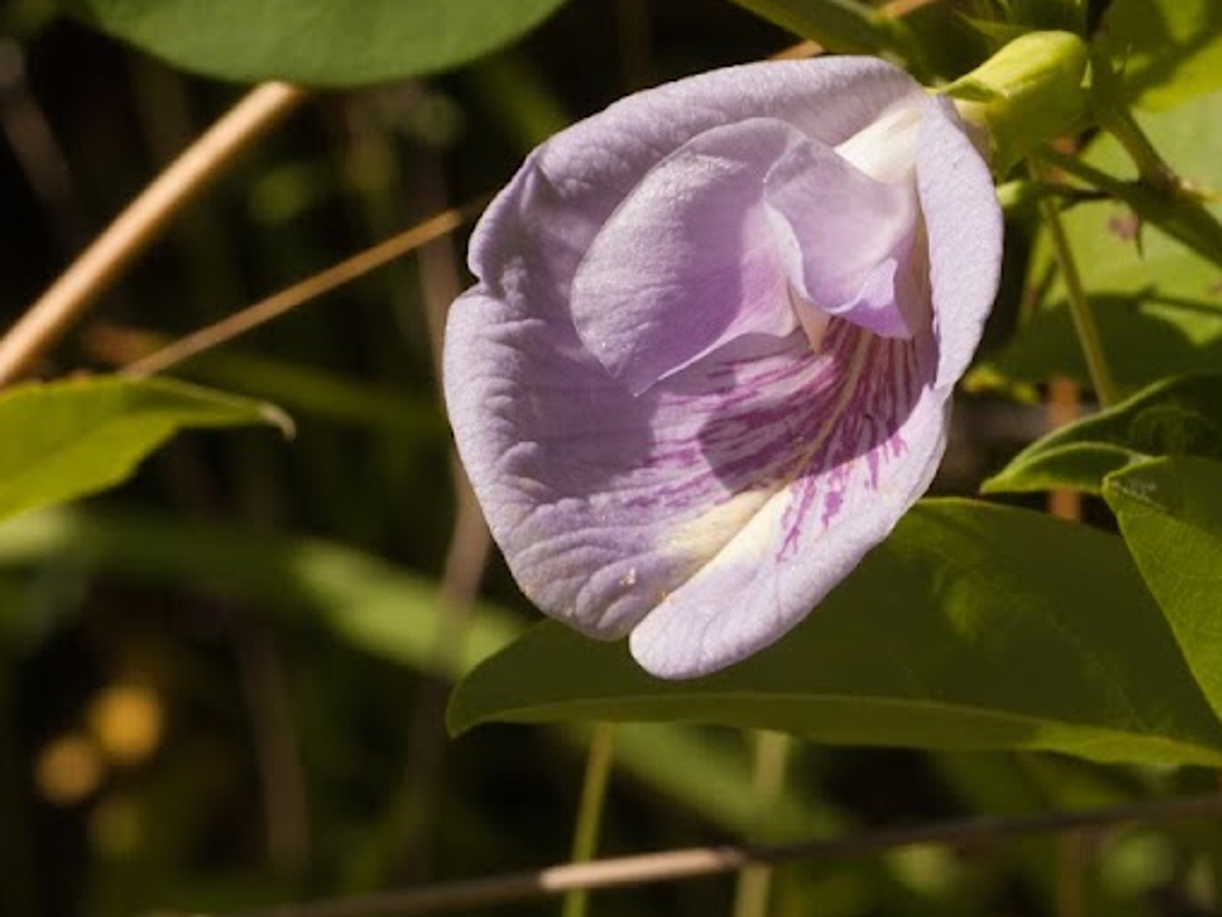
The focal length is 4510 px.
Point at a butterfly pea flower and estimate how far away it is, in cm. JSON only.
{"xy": [721, 346], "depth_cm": 29.1}
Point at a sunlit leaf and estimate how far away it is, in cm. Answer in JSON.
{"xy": [918, 654], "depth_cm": 31.0}
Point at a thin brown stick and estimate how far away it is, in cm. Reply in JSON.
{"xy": [567, 879], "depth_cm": 37.3}
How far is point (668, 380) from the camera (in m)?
0.293
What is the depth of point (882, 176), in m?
0.285
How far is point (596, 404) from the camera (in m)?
0.292
